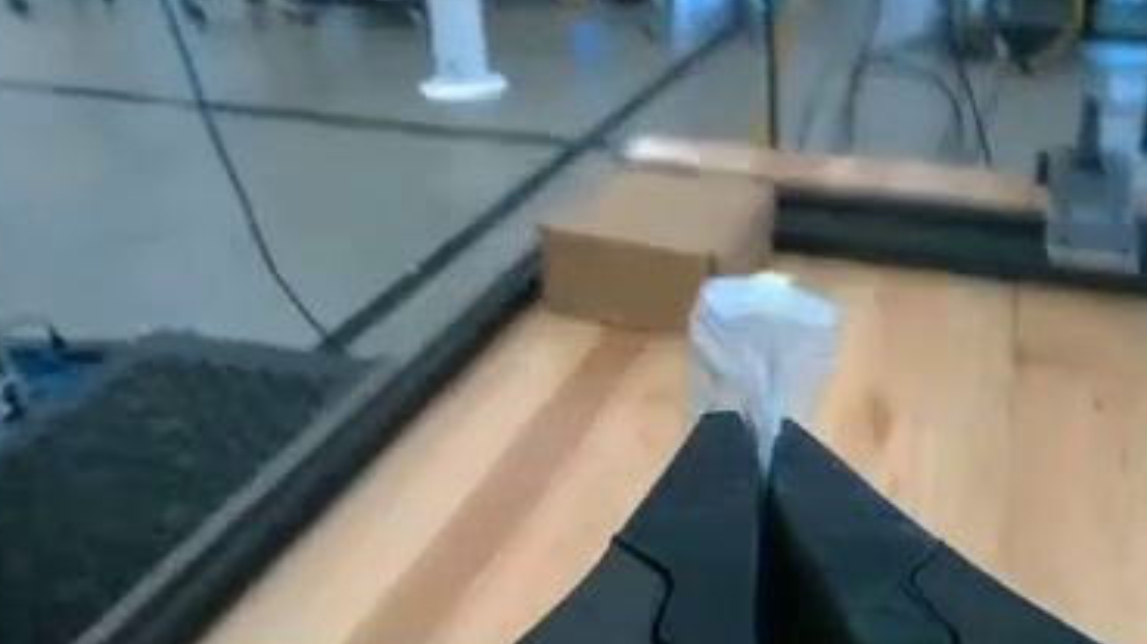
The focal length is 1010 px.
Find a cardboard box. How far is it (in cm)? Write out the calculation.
Location: (672, 228)
Edge pixels: (541, 244), (767, 259)
Size in pixels = √((767 − 541)² + (259 − 244)²) = 226 px
Actual size ≈ 13.3 cm
Depth = focal length × actual size / size in pixels = 1010 × 13.3 / 226 = 59.4 cm
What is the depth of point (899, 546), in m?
0.073
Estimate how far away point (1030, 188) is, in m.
0.687
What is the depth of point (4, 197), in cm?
277.7
